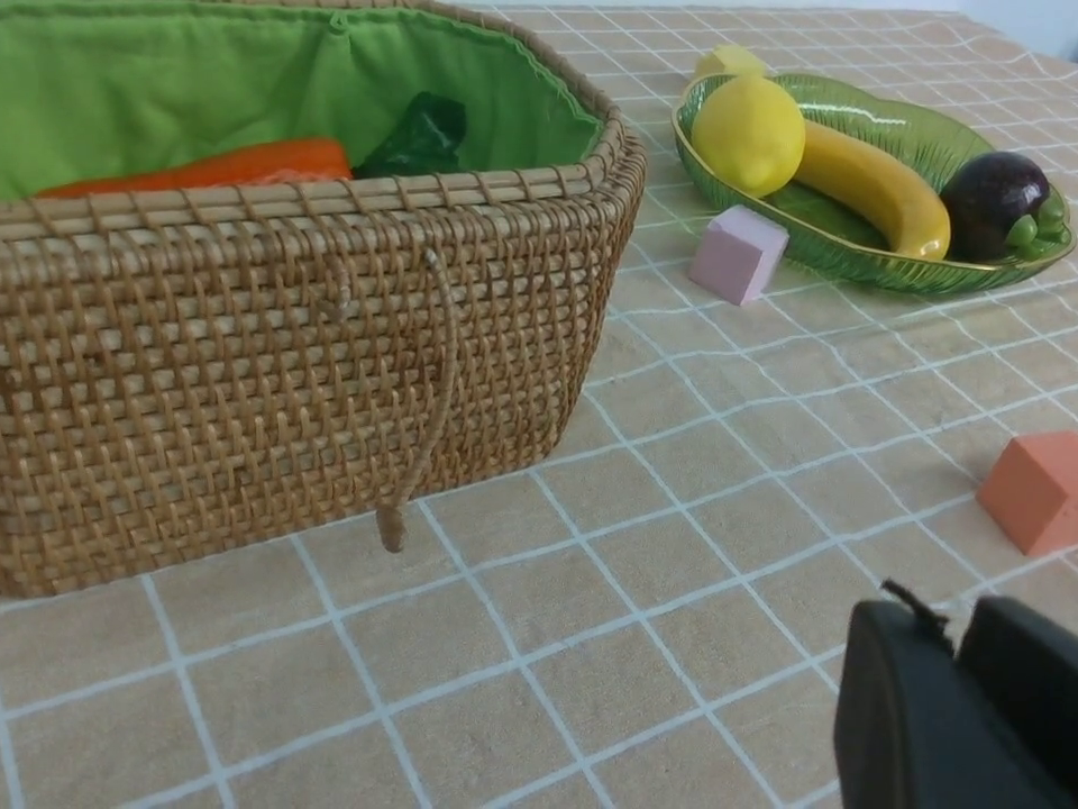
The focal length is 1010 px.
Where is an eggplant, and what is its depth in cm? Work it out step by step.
Pixel: (1003, 206)
Edge pixels: (949, 212), (1058, 198)
Apparent span = √((1058 - 949)² + (212 - 198)²) = 110 px
Real span ≈ 6.5 cm
Depth = focal length · real span / apparent span = 1010 · 6.5 / 110 = 59.7 cm
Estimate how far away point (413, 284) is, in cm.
31.0
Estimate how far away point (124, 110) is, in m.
0.387
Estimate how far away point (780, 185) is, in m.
0.621
